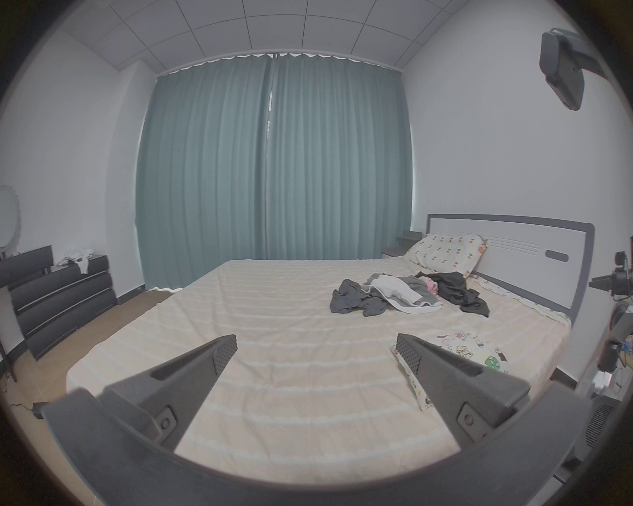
Could you check if the point at x=296, y=272 is closer to the camera than 0.6 m?
no
Could you check if the point at x=351, y=257 is closer to the camera than 0.9 m?
no
Could you check if the point at x=378, y=168 is closer to the camera than 4 m?
yes
Could you check if the point at x=348, y=132 is closer to the camera than 3.7 m?
yes
